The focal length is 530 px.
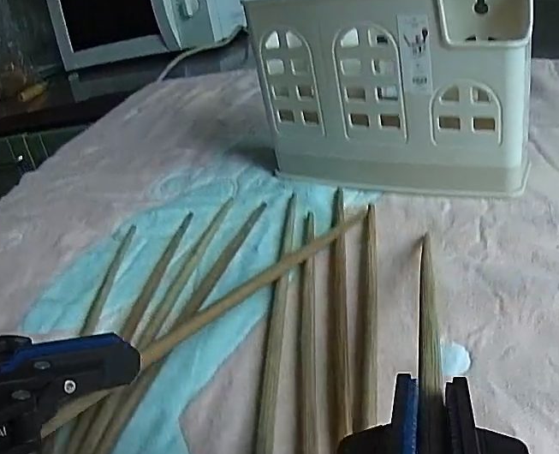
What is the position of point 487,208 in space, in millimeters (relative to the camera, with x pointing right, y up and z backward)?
(133, 13, -321)

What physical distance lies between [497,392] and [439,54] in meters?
0.198

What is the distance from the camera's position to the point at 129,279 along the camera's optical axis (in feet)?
1.165

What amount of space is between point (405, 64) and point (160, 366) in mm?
227

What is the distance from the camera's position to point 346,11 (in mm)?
307

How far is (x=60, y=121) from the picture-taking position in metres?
0.947

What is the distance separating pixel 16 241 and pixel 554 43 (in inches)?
28.54

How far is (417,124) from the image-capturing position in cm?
32.9

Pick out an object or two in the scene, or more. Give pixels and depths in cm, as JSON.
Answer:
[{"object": "holder", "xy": [401, 80], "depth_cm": 31.7}]

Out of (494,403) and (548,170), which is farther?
(548,170)

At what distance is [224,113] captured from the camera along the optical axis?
0.577m

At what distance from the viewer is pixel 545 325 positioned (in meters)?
0.232

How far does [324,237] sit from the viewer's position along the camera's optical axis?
33.1 cm

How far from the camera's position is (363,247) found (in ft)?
1.049

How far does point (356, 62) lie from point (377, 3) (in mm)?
44

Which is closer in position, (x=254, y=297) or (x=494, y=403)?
(x=494, y=403)

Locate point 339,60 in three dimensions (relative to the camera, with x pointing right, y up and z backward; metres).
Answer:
(0.035, 0.108, -0.330)
